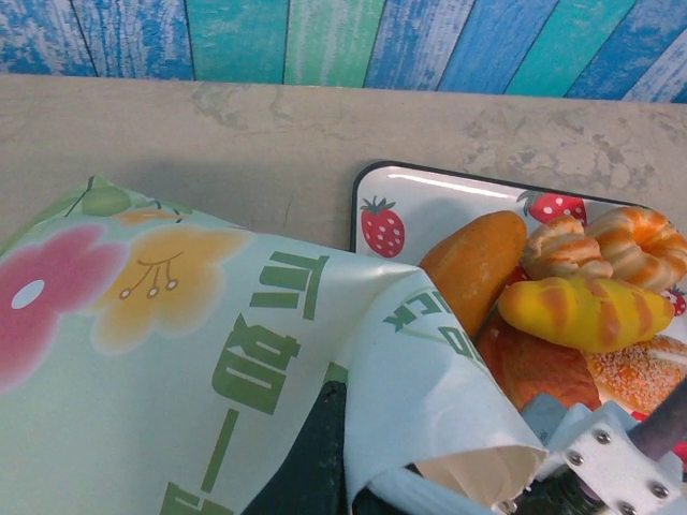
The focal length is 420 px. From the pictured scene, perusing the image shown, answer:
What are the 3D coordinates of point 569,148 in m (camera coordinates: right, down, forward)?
(0.268, -0.131, 0.497)

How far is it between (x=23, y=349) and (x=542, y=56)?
56.9cm

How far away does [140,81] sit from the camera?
1.365ft

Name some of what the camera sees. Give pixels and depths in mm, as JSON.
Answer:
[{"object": "beige stone-look counter", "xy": [215, 141], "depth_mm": 399}, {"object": "white rectangular strawberry-patterned tray", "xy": [429, 208], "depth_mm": 406}]

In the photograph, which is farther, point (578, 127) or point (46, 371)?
point (578, 127)

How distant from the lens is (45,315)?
15.8 centimetres

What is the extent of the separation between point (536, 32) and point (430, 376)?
519 mm

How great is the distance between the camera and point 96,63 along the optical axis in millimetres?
415

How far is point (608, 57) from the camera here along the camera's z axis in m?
0.518

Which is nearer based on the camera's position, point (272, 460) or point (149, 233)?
point (272, 460)

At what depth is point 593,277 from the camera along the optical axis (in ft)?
1.147

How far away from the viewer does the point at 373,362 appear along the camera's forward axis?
0.090 metres

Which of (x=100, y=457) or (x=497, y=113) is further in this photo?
(x=497, y=113)

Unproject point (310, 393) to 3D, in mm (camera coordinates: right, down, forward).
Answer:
(-10, 40, 123)

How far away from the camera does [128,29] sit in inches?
15.43

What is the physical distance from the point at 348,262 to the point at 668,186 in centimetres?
53.8

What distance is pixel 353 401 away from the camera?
0.269ft

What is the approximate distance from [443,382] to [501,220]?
0.290 m
